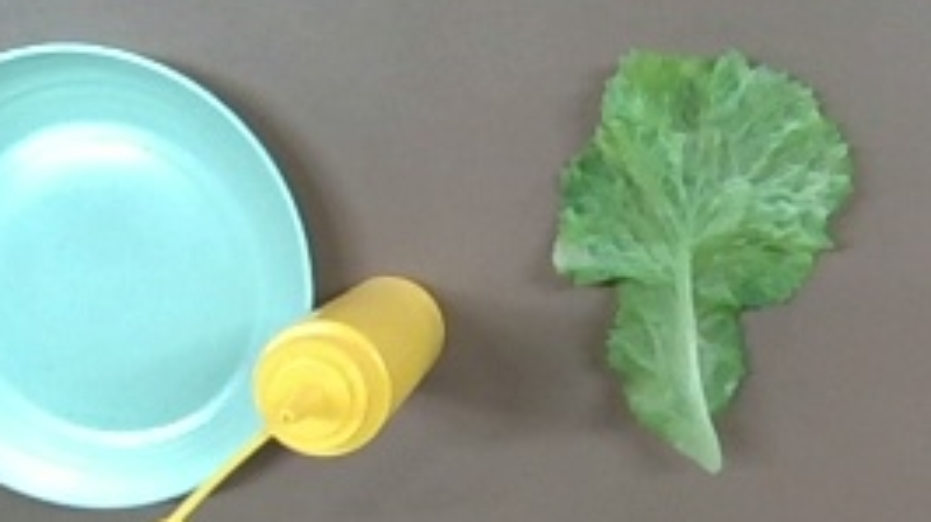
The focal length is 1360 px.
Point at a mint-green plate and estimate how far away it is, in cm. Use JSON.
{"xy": [85, 261], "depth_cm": 59.5}
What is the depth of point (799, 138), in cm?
56.7
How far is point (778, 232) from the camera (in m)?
0.57
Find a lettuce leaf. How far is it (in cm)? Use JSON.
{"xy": [708, 187], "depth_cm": 56.6}
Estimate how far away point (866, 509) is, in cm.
61.2
